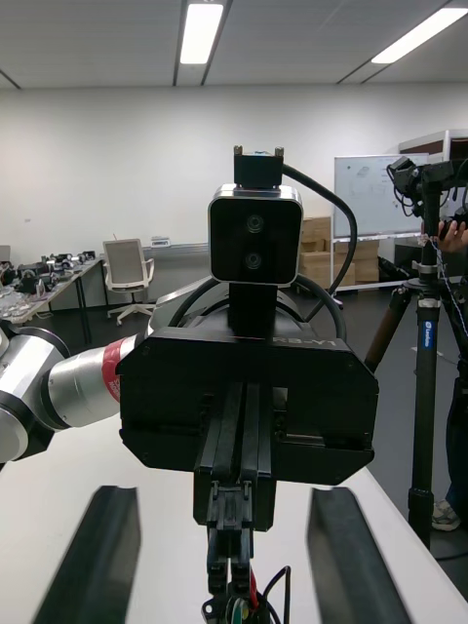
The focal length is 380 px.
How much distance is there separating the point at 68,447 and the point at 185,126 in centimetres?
476.2

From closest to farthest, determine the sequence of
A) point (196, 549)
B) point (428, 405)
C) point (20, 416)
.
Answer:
point (20, 416), point (196, 549), point (428, 405)

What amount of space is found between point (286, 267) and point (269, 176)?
0.041 metres

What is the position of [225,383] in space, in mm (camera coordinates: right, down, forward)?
(-1, 32, 172)

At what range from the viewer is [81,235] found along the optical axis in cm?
488.8

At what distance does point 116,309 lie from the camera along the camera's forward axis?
495.0 cm

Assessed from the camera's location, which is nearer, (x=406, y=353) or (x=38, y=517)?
(x=38, y=517)

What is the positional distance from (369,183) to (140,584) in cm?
471.1

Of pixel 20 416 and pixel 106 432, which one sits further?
pixel 106 432

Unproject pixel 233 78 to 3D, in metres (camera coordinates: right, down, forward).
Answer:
(0.059, -2.847, 4.609)

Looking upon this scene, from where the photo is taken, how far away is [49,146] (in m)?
4.621

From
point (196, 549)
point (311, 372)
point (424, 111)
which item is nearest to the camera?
point (311, 372)

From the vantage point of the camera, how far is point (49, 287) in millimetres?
2930

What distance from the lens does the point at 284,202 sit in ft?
0.532

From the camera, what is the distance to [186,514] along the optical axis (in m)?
0.637

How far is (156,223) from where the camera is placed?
196.59 inches

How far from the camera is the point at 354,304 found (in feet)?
15.678

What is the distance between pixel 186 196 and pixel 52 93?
6.436 ft

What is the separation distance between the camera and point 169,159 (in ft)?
15.902

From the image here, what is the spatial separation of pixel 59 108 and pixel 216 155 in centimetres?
195.6

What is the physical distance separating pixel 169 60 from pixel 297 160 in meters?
1.990

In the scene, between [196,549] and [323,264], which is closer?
[196,549]

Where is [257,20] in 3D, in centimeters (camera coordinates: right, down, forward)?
(25.9, -259.3, 336.0)
